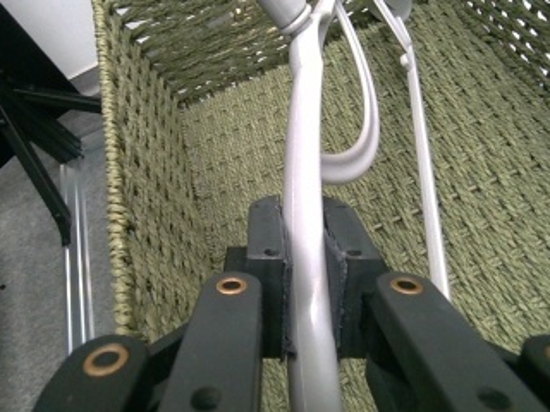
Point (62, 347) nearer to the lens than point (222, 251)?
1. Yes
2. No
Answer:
2
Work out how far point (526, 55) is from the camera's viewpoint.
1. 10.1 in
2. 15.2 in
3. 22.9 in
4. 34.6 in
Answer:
1
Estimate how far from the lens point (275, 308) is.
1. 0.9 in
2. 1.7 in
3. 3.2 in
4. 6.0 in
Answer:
3
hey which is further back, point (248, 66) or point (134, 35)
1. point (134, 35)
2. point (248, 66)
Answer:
2
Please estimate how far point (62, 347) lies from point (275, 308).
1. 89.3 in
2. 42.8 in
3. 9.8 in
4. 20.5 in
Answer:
2
